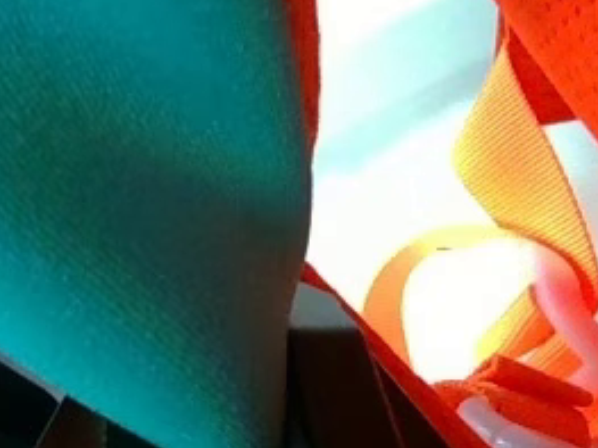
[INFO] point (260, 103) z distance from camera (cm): 6.2
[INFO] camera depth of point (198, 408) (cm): 6.3
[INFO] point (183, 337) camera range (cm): 6.1
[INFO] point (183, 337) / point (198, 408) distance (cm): 0.6
